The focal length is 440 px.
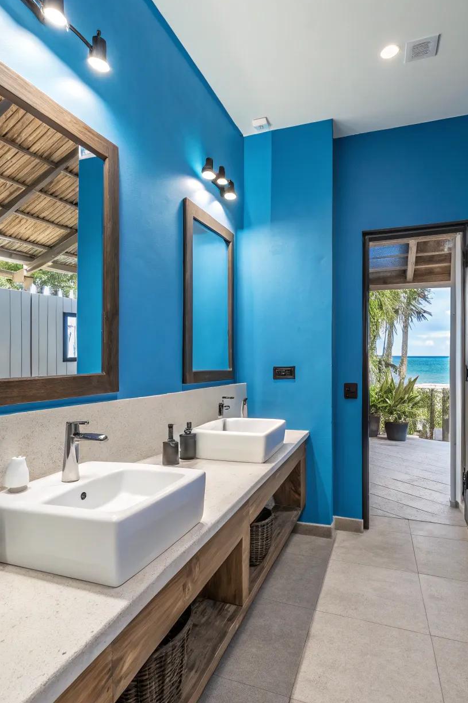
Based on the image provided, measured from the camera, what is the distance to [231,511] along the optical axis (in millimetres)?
1448

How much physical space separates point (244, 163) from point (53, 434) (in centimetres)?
268

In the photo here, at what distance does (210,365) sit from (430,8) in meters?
2.13

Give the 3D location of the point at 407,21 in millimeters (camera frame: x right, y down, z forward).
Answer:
(861, -1639, 2188)

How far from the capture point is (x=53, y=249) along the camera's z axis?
4.85 feet

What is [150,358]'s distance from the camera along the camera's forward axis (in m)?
2.03

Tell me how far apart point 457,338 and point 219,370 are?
7.06 feet

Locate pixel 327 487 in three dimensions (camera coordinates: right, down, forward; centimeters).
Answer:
(65, 94, 304)

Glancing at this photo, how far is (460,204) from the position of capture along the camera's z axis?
3044 mm

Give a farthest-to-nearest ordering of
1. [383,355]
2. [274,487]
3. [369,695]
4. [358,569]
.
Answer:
[383,355]
[358,569]
[274,487]
[369,695]

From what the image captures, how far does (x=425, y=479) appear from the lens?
182 inches

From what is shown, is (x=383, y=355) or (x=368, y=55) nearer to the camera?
(x=368, y=55)

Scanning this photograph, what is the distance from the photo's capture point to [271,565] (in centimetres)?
224

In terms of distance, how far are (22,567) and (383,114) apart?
10.8 feet

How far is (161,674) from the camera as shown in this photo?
120cm

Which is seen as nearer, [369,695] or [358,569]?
[369,695]

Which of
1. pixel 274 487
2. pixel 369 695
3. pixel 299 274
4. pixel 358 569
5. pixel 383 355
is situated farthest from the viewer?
pixel 383 355

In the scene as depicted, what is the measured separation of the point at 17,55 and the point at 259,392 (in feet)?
7.81

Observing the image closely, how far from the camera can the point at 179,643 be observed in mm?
1272

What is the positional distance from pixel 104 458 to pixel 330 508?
1.95m

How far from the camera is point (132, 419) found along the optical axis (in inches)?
72.1

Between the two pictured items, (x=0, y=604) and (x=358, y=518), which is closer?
(x=0, y=604)

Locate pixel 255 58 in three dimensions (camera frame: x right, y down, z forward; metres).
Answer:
(0.12, -1.64, 2.45)
